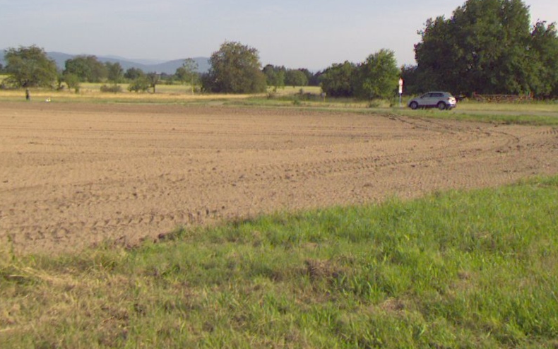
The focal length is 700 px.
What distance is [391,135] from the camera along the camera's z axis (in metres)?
27.1

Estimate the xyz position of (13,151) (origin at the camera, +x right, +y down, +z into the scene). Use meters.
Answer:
(-7.58, -0.61, 19.72)

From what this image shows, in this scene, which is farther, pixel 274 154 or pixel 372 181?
pixel 274 154

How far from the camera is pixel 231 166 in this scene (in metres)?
16.5

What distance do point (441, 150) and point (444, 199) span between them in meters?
10.6

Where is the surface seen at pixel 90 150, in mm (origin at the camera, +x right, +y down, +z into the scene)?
(-5450, -665, 20086)

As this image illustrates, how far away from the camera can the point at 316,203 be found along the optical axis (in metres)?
11.0

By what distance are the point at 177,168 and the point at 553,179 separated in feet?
26.1

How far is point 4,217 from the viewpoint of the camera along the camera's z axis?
10183mm

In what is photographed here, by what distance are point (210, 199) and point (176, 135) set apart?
15098mm

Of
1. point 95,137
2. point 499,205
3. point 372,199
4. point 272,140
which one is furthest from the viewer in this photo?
point 95,137

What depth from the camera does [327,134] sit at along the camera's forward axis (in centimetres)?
2759

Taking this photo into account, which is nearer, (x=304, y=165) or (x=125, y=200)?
(x=125, y=200)

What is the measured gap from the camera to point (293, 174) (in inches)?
583

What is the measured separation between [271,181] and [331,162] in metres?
3.74

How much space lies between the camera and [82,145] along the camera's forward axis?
2239 centimetres

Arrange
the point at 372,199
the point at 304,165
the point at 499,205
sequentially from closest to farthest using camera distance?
1. the point at 499,205
2. the point at 372,199
3. the point at 304,165

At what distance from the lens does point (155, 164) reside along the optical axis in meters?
16.7

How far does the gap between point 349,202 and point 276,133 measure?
17.0 meters

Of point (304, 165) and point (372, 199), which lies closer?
point (372, 199)

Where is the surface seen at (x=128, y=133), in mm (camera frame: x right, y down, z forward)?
(-6023, -1573, 27674)

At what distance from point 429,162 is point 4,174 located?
988cm

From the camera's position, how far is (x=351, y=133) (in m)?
28.7
